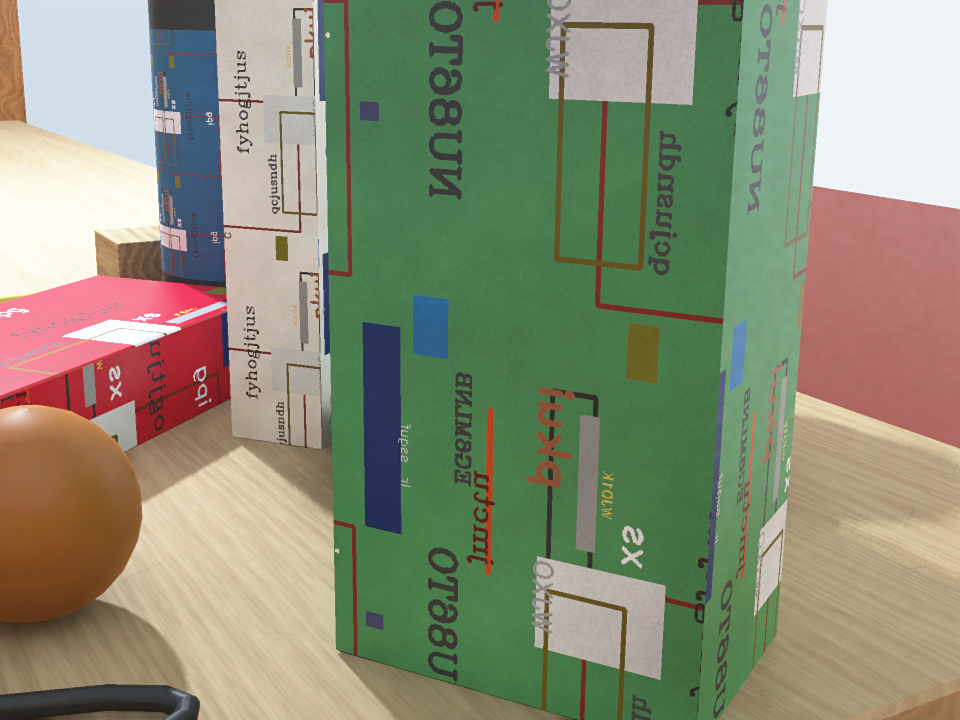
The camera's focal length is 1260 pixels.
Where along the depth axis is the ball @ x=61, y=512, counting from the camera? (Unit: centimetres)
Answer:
Somewhere near 31.0 centimeters.
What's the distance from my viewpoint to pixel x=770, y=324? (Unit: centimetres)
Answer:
I'd say 28.4 centimeters.
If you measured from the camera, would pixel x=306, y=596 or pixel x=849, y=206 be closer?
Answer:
Pixel x=306, y=596 is nearer the lens.
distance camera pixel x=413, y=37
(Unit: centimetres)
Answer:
About 27.0 centimeters.
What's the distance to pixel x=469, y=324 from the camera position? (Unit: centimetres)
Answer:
That's 28.0 centimeters.
